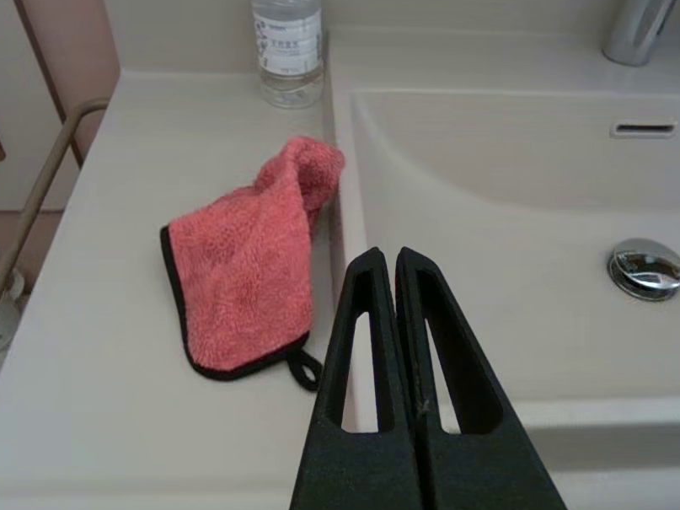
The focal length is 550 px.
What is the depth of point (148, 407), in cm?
34.6
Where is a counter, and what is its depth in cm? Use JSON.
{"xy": [96, 402], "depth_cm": 34.6}
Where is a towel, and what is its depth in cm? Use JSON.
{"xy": [243, 263], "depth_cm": 34.8}
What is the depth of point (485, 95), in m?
0.520
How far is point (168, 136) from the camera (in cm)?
53.8
